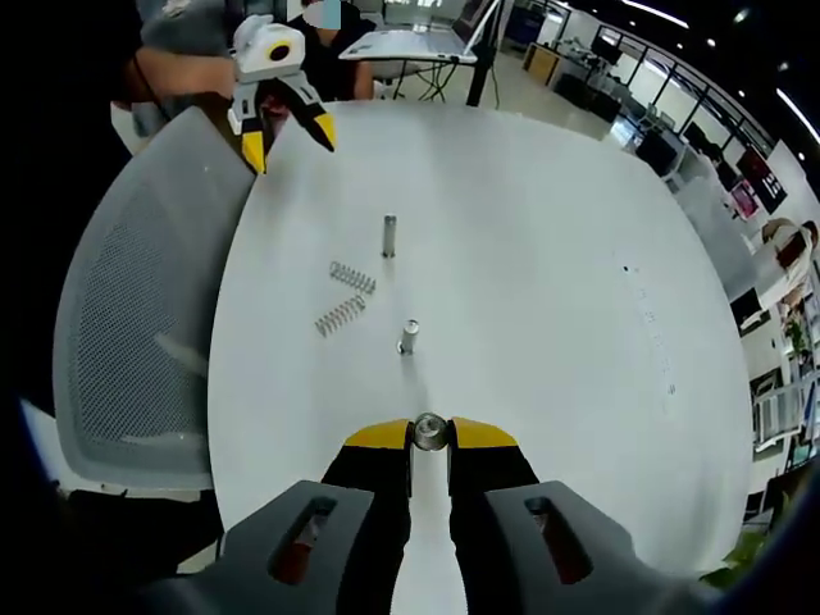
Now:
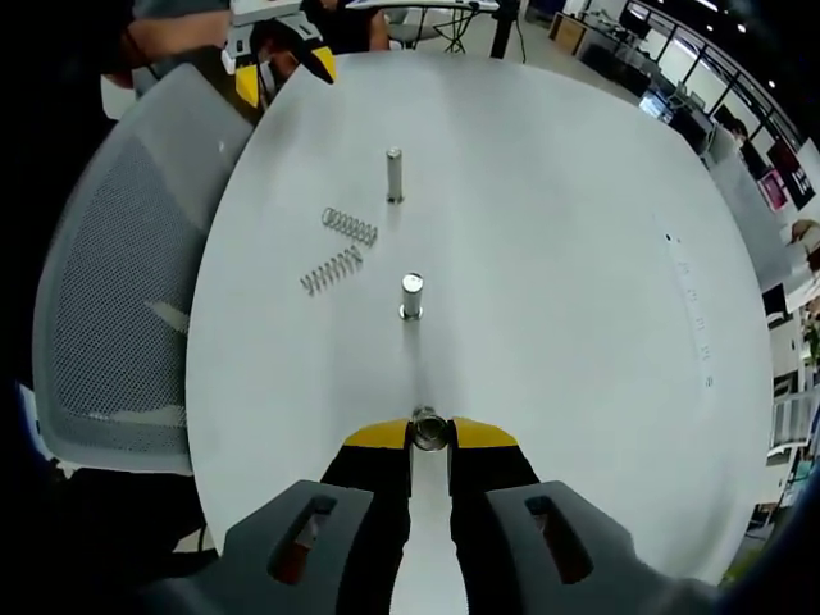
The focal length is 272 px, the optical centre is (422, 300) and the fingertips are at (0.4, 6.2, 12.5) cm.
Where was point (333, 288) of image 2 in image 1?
[342, 329]
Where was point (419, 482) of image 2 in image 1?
[419, 482]
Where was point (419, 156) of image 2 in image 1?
[410, 211]
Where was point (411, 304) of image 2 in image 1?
[408, 342]
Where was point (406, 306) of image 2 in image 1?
[404, 343]
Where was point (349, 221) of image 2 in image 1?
[352, 273]
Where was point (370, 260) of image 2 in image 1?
[371, 306]
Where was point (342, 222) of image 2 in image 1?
[346, 274]
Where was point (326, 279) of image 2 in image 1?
[336, 322]
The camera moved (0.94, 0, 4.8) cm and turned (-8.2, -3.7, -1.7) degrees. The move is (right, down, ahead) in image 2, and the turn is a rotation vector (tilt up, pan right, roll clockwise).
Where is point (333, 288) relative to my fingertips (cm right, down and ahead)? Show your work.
Match in image 1: (342, 329)
Lens distortion: small
Corrected for the turn = (342, 329) rotated by (8.2, 3.7, 1.7) degrees = (361, 288)
Shift in x = 361 − 333 = 28 px
Pixels from centre = 361 − 422 = -61 px
Depth = (focal length × move right − pixels from centre × move ahead) / shift = (272 × 0.94 − (-61) × 4.8) / 28 = (255.68 − (-292.8)) / 28 = 548.48 / 28 = 19.6 cm
Right of the camera ≈ -6.7 cm
Down from the camera ≈ -0.9 cm
From the fingertips = (right, down, depth) − fingertips = (-6.7, -0.9, 19.6) − (0.4, 6.2, 12.5) = (-7.1, -7.1, 7.1) cm
Would closing now pinch that exact spot? no
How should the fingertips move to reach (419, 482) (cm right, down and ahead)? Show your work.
Match in image 1: (419, 482)
Lens distortion: too large to triangulate
Estimated depth ≈ 16.0 cm
Right of the camera ≈ -0.2 cm
Down from the camera ≈ 12.8 cm
From the fingertips = (right, down, depth) − fingertips = (-0.2, 12.8, 16.0) − (0.4, 6.2, 12.5) = (-0.6, 6.6, 3.5) cm
Would closing now pinch that exact spot? no
